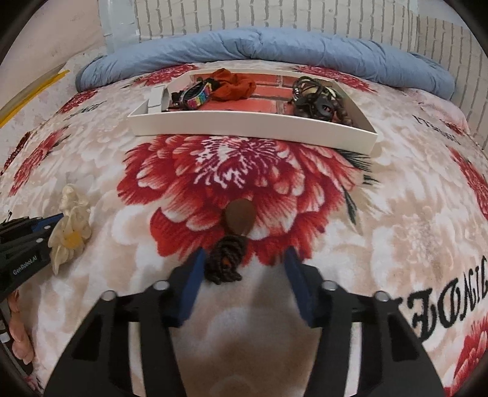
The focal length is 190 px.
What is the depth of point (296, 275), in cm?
8.9
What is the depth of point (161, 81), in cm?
44.1
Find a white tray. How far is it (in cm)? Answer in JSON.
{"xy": [244, 130], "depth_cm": 20.8}
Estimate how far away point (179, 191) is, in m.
0.164
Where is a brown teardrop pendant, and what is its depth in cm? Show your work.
Position in the image: (239, 216)
Edges: (222, 212), (255, 219)
Apparent size = √((255 - 222)² + (219 - 212)²) = 34 px
Actual size ≈ 2.6 cm
Depth = focal length · actual size / apparent size = 190 · 2.6 / 34 = 14.5 cm
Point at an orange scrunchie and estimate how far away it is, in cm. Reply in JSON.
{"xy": [233, 83], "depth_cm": 27.4}
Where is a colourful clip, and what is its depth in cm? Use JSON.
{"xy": [196, 92], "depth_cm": 25.0}
